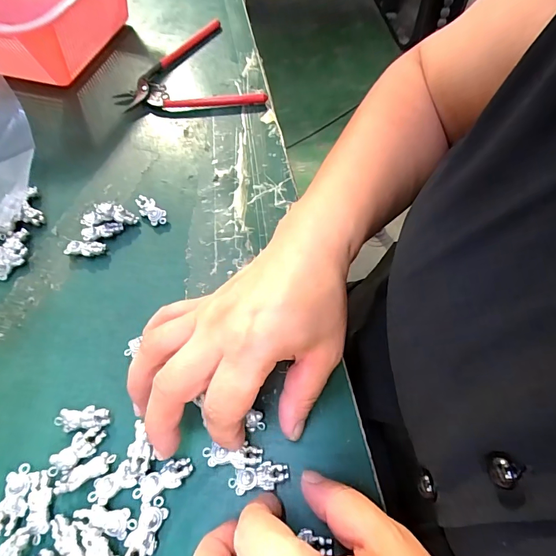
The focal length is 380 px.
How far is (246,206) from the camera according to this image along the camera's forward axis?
308 millimetres

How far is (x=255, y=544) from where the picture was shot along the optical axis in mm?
154

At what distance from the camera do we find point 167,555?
19.6 centimetres

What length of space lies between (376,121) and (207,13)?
1.065 feet

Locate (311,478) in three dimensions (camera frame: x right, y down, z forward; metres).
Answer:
(0.018, 0.104, 0.195)

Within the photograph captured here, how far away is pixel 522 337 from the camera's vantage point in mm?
130

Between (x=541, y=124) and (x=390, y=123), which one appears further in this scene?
(x=390, y=123)

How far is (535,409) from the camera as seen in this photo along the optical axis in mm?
117

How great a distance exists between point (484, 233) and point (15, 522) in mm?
275

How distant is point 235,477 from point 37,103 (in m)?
0.402

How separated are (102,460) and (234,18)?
0.472 meters

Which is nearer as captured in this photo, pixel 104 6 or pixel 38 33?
pixel 38 33

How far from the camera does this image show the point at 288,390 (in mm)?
210

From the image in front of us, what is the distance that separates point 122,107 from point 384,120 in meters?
0.255

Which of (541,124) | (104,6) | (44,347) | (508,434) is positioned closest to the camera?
(508,434)

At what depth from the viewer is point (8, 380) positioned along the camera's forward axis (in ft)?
0.808

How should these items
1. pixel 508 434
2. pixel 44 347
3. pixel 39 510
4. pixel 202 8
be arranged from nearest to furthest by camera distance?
1. pixel 508 434
2. pixel 39 510
3. pixel 44 347
4. pixel 202 8

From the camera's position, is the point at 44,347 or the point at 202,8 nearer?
the point at 44,347

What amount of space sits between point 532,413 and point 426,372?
5.0cm

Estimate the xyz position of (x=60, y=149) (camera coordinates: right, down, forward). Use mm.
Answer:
(-201, -119, 349)

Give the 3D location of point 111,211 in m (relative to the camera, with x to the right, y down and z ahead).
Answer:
(-0.129, -0.052, 0.293)

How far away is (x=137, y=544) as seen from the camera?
0.193 m

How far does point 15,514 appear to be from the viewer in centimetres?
20.4
